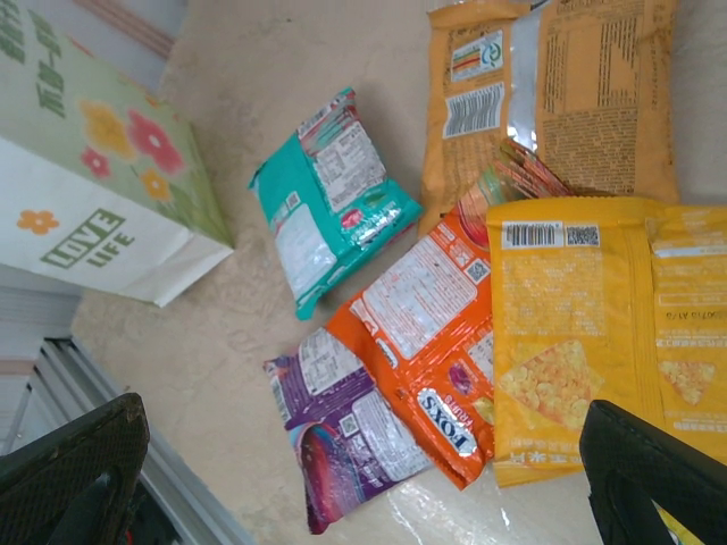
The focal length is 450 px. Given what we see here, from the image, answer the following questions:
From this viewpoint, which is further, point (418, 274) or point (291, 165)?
point (291, 165)

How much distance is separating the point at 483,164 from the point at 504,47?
2.78 inches

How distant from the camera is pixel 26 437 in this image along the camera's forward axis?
2.118ft

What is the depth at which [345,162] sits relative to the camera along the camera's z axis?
34.1 centimetres

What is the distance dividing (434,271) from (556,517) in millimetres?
153

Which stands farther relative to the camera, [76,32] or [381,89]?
[76,32]

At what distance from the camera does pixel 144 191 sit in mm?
376

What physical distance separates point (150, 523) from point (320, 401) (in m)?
0.267

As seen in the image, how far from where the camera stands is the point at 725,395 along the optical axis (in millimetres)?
195

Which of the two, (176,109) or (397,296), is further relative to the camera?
(176,109)

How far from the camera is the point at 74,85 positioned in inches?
14.61

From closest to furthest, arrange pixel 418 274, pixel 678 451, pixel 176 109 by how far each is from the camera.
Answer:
pixel 678 451 < pixel 418 274 < pixel 176 109

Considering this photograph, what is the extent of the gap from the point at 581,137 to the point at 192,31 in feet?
1.788

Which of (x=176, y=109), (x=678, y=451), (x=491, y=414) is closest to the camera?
(x=678, y=451)

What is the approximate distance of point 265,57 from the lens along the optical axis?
1.584ft

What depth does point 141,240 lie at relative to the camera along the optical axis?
39.0 cm

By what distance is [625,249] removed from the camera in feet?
0.715

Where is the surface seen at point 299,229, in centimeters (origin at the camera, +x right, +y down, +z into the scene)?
(-4.8, -3.1, 35.0)

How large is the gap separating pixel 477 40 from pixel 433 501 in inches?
11.75

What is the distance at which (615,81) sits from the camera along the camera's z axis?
0.234 m

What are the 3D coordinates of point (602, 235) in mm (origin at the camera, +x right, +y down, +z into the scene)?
(122, -17, 225)

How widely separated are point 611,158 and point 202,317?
38.6 cm

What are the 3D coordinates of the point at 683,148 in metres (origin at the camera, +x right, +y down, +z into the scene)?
(0.177, -0.067, 0.244)
